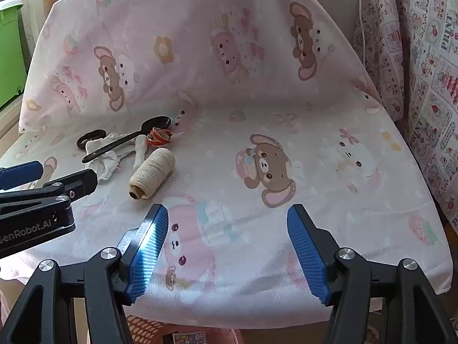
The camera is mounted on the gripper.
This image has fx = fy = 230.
Q: To fix the centring error on the spool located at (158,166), should the camera be rotated left or right?
A: Left.
Q: If only the right half of the picture were kept, would the spool be cropped out?
A: Yes.
